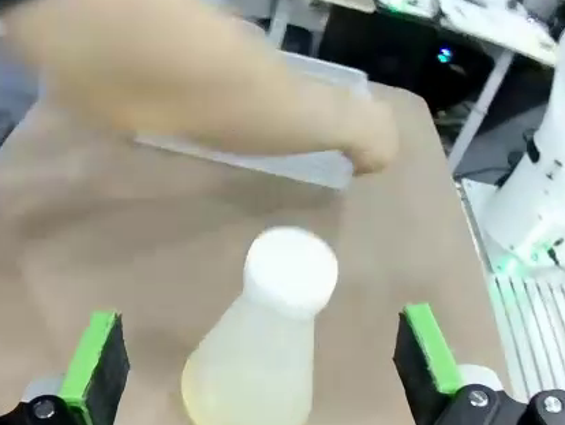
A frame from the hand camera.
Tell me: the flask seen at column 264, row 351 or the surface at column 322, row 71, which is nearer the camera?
the flask seen at column 264, row 351
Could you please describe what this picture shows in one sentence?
A flask-shaped container with a white top is on a brown surface between two green-and-black gripper fingers, while a blurred arm reaches over a translucent bin behind it.
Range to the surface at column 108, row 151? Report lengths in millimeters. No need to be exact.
567 mm
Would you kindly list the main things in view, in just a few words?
Flask-shaped container, translucent bin, person's arm, gripper fingers, tables
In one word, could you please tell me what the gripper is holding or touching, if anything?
Nothing
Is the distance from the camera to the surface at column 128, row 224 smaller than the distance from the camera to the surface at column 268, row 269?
nope
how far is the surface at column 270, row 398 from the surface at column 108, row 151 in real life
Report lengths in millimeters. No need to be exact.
379 mm
